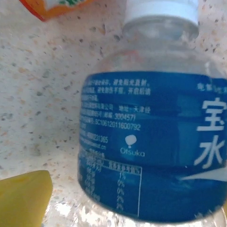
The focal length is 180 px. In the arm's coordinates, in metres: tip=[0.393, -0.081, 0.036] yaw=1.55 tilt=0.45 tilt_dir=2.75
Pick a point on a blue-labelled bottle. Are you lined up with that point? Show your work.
Blue-labelled bottle: at (155, 137)
Spot straight below the gripper: (134, 180)
Error right in the picture ≈ -0.001 m
Error up in the picture ≈ 0.030 m
Picture right, in the arm's axes = (cos(yaw), sin(yaw)) = (cos(1.55), sin(1.55)) = (0.021, 1.000)
Picture up, in the arm's axes = (-sin(yaw), cos(yaw)) = (-1.000, 0.021)
Move = error right × picture right + error up × picture up = -0.001 × (0.021, 1.000) + 0.030 × (-1.000, 0.021) = (-0.030, 0.000) m
Goal = tip + move = (0.393, -0.081) + (-0.030, 0.000) = (0.363, -0.081) m
Length of the move = √((-0.030)² + 0.000²) = 0.030 m
Lined up (within 0.02 m)? 0.030 ≥ 0.02, so no
